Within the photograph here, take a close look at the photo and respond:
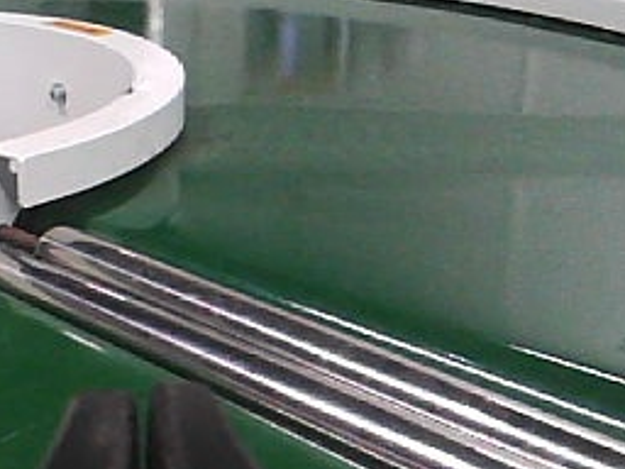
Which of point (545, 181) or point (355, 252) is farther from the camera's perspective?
point (545, 181)

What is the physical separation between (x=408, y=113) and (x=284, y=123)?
3.92 inches

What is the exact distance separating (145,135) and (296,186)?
105 mm

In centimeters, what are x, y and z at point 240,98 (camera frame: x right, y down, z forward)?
(-5.8, -11.2, 98.9)

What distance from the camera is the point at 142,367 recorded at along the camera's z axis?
0.547 metres

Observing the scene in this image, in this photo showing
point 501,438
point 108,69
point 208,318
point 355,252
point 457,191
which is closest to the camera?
point 501,438

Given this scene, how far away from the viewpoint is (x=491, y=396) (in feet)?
1.770

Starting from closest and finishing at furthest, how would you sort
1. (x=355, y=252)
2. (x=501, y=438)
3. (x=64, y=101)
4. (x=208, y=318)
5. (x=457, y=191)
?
(x=501, y=438), (x=208, y=318), (x=355, y=252), (x=457, y=191), (x=64, y=101)

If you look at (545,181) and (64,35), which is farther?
(64,35)

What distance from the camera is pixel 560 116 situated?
3.136 ft

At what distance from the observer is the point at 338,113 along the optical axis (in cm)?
95.4

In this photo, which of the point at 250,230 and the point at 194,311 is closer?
the point at 194,311

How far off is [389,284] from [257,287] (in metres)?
0.069

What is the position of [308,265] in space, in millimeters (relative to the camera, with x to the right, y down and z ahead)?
(-2, 17, 669)

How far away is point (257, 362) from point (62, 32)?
0.572 metres

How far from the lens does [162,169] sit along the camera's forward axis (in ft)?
2.690

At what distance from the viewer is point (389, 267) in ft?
2.187

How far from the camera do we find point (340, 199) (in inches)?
30.21

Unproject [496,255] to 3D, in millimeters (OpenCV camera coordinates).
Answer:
(100, 11, 690)

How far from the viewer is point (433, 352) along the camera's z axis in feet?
1.887

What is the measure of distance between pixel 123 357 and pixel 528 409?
0.177 meters

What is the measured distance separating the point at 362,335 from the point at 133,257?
0.488ft

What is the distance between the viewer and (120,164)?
0.765m
